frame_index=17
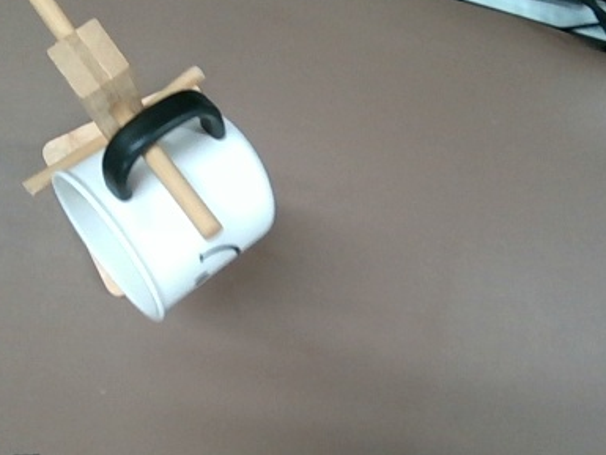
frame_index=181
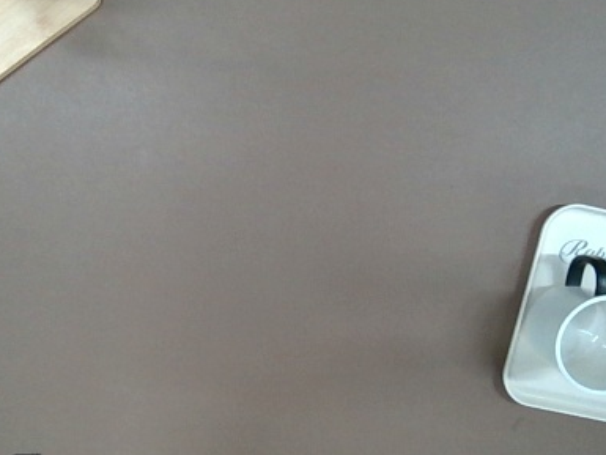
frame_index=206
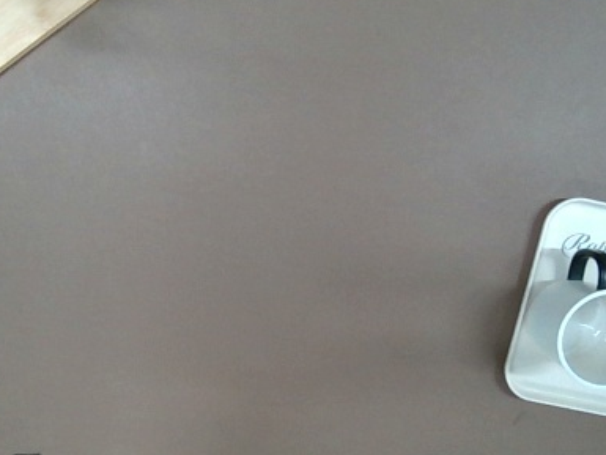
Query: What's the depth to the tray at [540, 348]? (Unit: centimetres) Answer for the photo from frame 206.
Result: 66
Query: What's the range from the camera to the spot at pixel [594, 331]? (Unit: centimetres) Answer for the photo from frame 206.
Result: 66
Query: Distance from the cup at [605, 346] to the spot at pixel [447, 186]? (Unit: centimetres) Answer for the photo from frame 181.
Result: 23
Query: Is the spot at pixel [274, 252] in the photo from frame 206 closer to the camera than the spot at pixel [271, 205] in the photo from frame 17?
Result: Nope.
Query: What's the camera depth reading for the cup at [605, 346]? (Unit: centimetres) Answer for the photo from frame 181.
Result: 64
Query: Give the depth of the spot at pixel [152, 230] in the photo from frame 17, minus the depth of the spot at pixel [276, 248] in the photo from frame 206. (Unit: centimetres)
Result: -36
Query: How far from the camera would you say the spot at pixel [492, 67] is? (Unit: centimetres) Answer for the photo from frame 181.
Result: 64
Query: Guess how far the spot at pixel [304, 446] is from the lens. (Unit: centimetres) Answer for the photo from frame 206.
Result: 66
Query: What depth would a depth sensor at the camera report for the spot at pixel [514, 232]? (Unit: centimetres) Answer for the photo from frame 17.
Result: 64
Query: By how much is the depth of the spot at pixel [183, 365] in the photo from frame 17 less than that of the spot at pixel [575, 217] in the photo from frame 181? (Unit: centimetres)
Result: 9
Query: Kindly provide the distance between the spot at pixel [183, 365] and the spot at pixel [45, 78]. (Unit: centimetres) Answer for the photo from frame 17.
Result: 31
